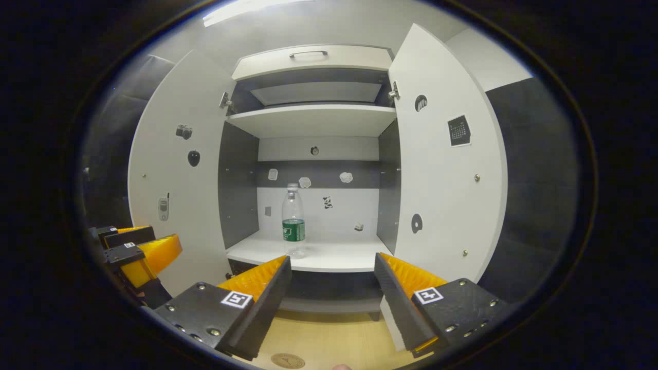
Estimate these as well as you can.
the depth at the spot at pixel 213,222? No need to be exact. Answer in a sentence.
It's 34 cm away.

Tell me the distance between the black square calendar-like sticker located at 459,130 and the spot at pixel 235,223. No need to be exact. Tell me briefly.
Roughly 61 cm in a straight line.

how far apart the spot at pixel 213,222 and the spot at pixel 458,159
No need to be exact. Tell me briefly.
About 52 cm, straight-line.

How distant is the spot at pixel 433,171 from the spot at pixel 225,292? No need to be exact. Tell me briefly.
Roughly 31 cm.

Between the spot at pixel 225,292 and the black square calendar-like sticker located at 459,130, which is at greater depth? Answer in a sentence.
The black square calendar-like sticker located at 459,130 is more distant.

Tell me how far into the scene the spot at pixel 433,171 sits, measured from the camera. No need to be exact. Tell me briefly.
Approximately 23 cm.

What is the direct line distance between the spot at pixel 306,75 and the spot at pixel 217,167? No need to be exact. Answer in a sentence.
It comes to 41 cm.

